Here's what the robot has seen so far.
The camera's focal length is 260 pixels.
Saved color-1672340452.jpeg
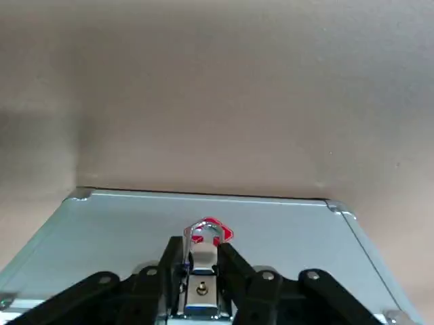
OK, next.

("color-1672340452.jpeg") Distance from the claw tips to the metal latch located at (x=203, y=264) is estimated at 8 millimeters.
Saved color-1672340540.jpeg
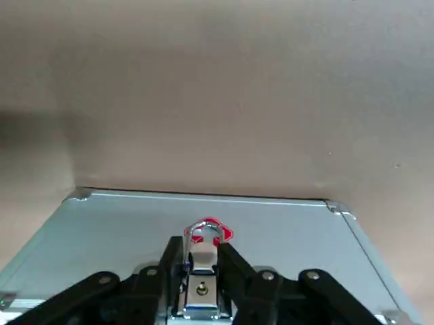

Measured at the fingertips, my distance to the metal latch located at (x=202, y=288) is 22 millimeters.
